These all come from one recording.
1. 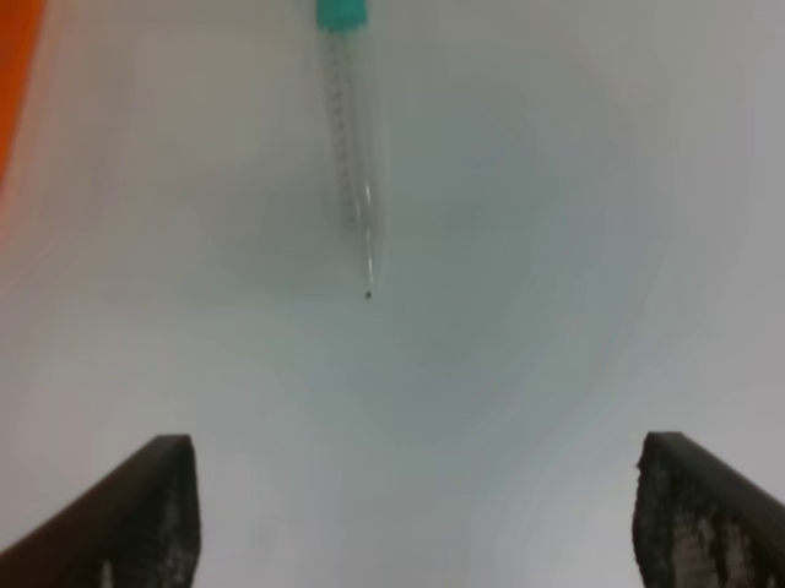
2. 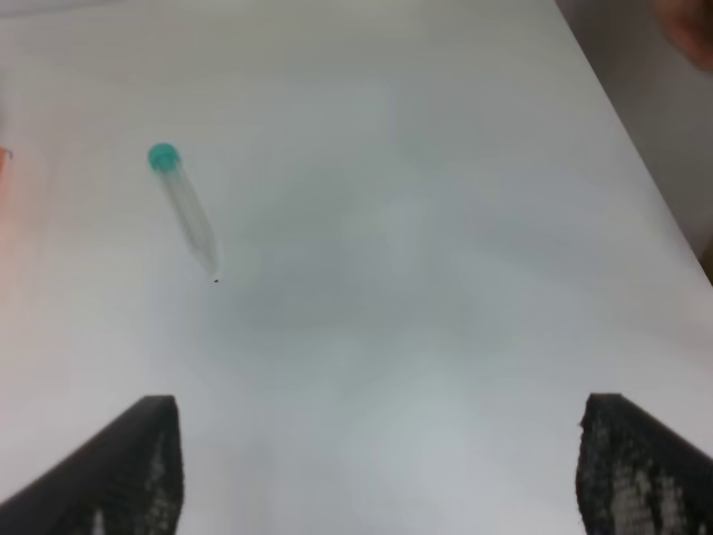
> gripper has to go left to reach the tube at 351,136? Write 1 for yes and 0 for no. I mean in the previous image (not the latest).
1
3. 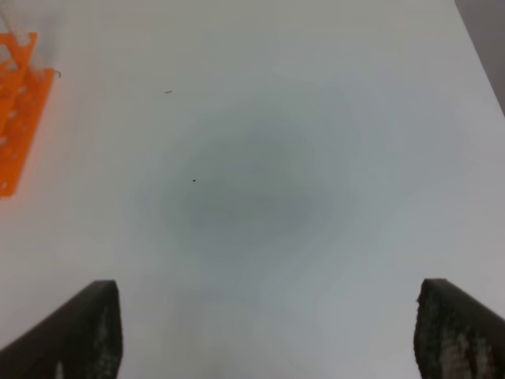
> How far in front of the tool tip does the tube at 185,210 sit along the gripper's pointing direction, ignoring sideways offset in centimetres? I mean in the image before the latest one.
36.5 cm
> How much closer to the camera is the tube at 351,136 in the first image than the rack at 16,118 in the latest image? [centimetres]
14.5 cm
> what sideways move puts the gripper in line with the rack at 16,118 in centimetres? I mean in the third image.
left by 22.9 cm
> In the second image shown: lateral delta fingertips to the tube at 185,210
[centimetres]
left by 12.4 cm
